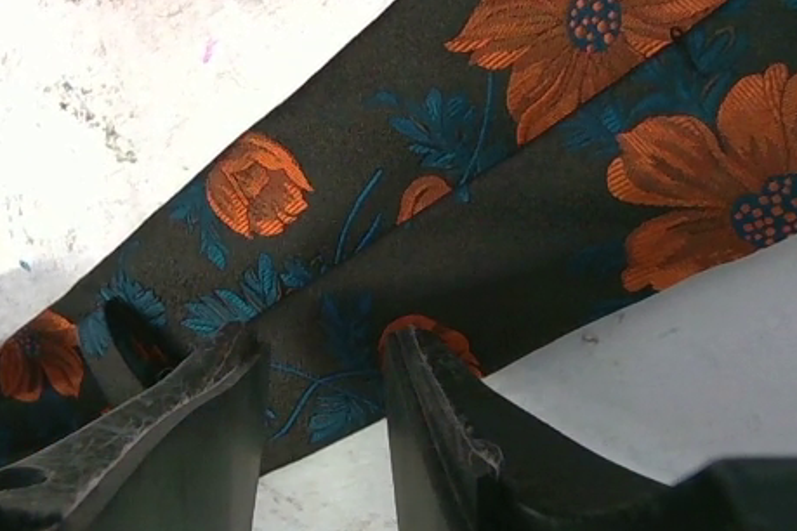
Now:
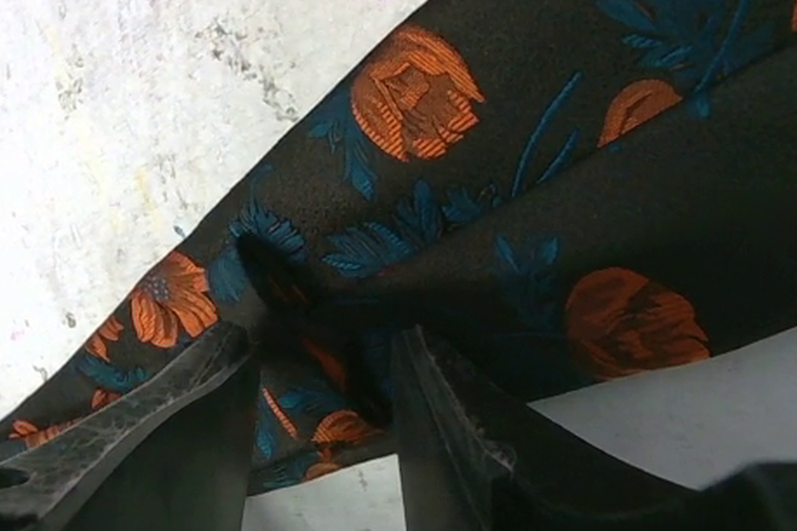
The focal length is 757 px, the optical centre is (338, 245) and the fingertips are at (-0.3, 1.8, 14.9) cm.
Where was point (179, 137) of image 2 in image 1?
[26, 179]
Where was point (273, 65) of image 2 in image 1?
[114, 115]
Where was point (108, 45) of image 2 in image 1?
out of view
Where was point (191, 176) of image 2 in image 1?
[37, 214]
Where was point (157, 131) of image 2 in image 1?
[4, 173]
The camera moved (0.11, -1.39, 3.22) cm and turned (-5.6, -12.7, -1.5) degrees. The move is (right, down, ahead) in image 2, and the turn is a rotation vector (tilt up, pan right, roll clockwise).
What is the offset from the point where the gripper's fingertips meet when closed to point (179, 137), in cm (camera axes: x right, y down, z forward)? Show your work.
In image 1: (26, 179)
Lens distortion: small
Without the rotation = (26, 179) rotated by (5.6, 12.7, 1.5) degrees = (209, 104)
Shift in y = 104 - 137 = -33 px
Pixels from centre = 104 - 245 = -141 px
Depth = (focal length * move down - pixels from centre * move ahead) / shift = (757 * (-1.39) - (-141) * 3.22) / (-33) = (-1052.23 - (-454.02)) / (-33) = -598.21 / (-33) = 18.1 cm
Right of the camera = (x - centre x) * depth / focal length = (179 - 338) * 18.1 / 757 = -3.8 cm
Down from the camera = (y - centre y) * depth / focal length = (137 - 245) * 18.1 / 757 = -2.6 cm
Offset = (right, down, depth) - fingertips = (-3.8, -2.6, 18.1) - (-0.3, 1.8, 14.9) = (-3.5, -4.4, 3.2) cm
Between the fingers? no
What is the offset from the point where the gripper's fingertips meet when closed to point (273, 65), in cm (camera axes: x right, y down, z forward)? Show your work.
In image 1: (114, 115)
Lens distortion: small
Without the rotation = (114, 115) rotated by (5.6, 12.7, 1.5) degrees = (290, 40)
Shift in y = 40 - 65 = -25 px
Pixels from centre = 40 - 245 = -205 px
Depth = (focal length * move down - pixels from centre * move ahead) / shift = (757 * (-1.39) - (-205) * 3.22) / (-25) = (-1052.23 - (-660.1)) / (-25) = -392.13 / (-25) = 15.7 cm
Right of the camera = (x - centre x) * depth / focal length = (273 - 338) * 15.7 / 757 = -1.3 cm
Down from the camera = (y - centre y) * depth / focal length = (65 - 245) * 15.7 / 757 = -3.7 cm
Offset = (right, down, depth) - fingertips = (-1.3, -3.7, 15.7) - (-0.3, 1.8, 14.9) = (-1.0, -5.5, 0.8) cm
Between the fingers? no
